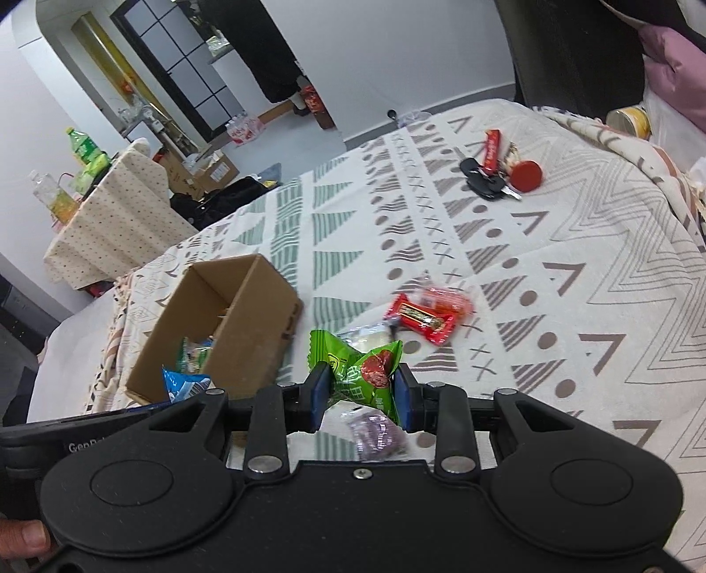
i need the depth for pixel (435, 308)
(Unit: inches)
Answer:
about 12.6 in
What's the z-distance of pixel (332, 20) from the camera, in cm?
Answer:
about 105.2 cm
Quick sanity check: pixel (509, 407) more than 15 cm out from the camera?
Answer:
no
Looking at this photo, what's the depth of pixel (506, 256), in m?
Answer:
about 0.320 m
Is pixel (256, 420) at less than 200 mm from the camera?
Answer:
yes
